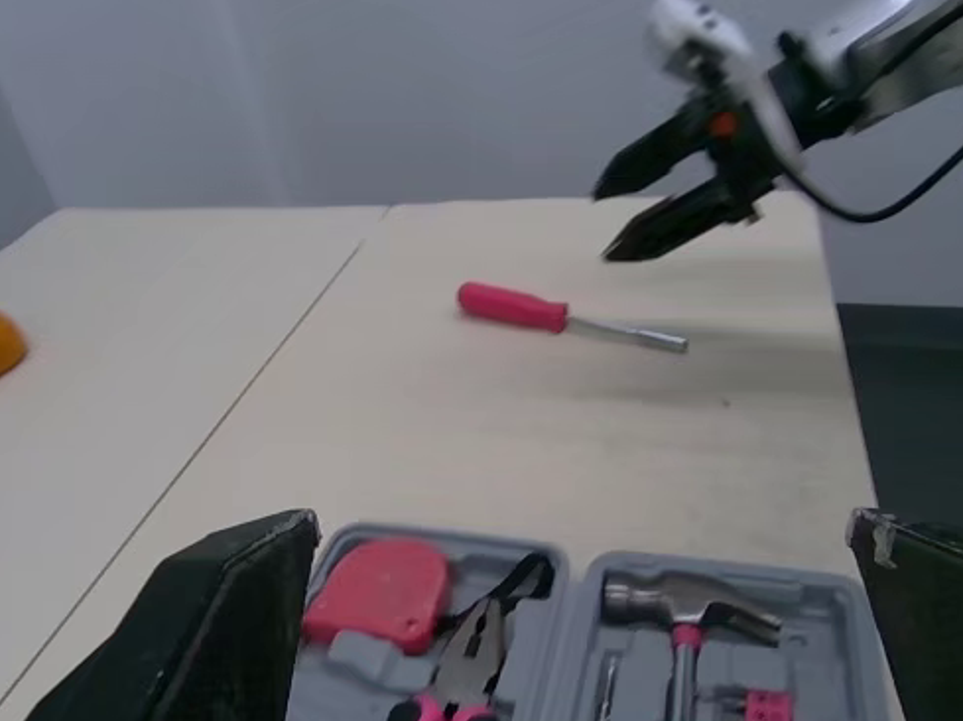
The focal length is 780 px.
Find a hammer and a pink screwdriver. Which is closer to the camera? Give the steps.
Hammer: at (680, 601), depth ≈ 32.6 cm
Pink screwdriver: at (491, 302), depth ≈ 53.4 cm
Compare the depths: 32.6 < 53.4
Closer: hammer
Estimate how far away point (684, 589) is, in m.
0.329
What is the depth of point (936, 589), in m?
0.082
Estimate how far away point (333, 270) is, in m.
0.659
